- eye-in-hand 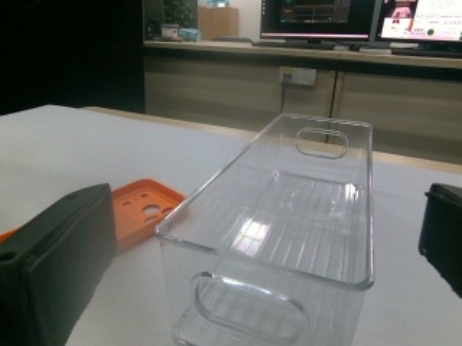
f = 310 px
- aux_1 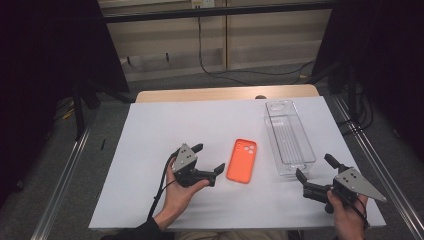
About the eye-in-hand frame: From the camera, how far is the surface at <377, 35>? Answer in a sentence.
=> The camera is 1576mm from the surface at <377, 35>.
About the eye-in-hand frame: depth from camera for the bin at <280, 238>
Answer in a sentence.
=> Its depth is about 266mm.
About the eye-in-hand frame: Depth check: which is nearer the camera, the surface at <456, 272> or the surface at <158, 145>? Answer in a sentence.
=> The closer one is the surface at <456, 272>.
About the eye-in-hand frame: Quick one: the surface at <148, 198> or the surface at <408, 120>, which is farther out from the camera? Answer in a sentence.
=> The surface at <408, 120> is further away.
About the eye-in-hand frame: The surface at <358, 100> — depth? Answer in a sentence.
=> It's 1440mm away.
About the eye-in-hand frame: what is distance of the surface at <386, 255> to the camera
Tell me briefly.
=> 247mm or so.
